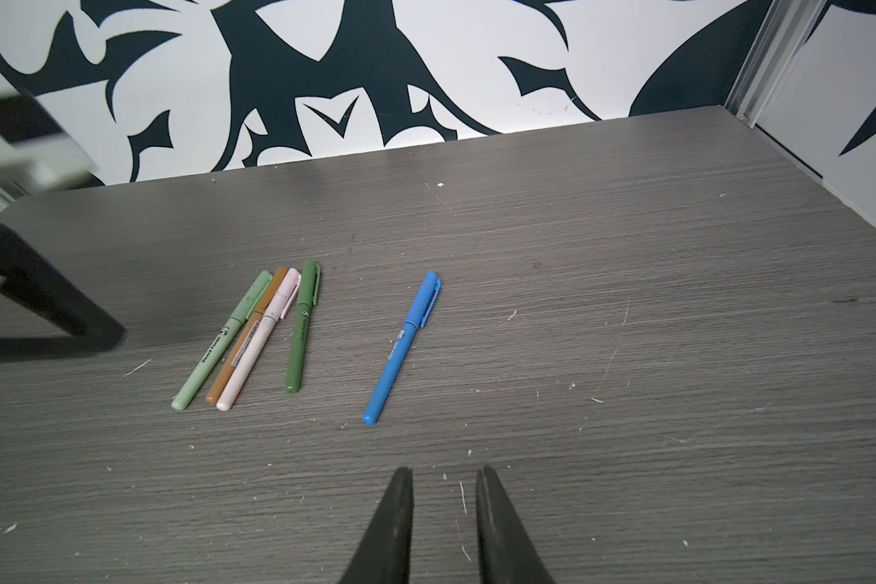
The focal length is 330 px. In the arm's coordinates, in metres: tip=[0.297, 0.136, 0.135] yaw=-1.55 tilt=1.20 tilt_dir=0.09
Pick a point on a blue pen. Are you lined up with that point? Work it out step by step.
Blue pen: at (402, 348)
Going straight down, the gripper lands at: (481, 545)
Gap right in the picture ≈ -0.054 m
Gap up in the picture ≈ 0.123 m
Picture right, in the arm's axes = (cos(yaw), sin(yaw)) = (cos(-1.55), sin(-1.55)) = (0.021, -1.000)
Picture up, in the arm's axes = (-sin(yaw), cos(yaw)) = (1.000, 0.021)
Move = gap right * picture right + gap up * picture up = -0.054 * (0.021, -1.000) + 0.123 * (1.000, 0.021) = (0.122, 0.057) m
Goal = tip + move = (0.297, 0.136) + (0.122, 0.057) = (0.419, 0.193) m
Length of the move = sqrt(0.122^2 + 0.057^2) = 0.135 m
Lined up (within 0.02 m)? 0.135 >= 0.02, so no
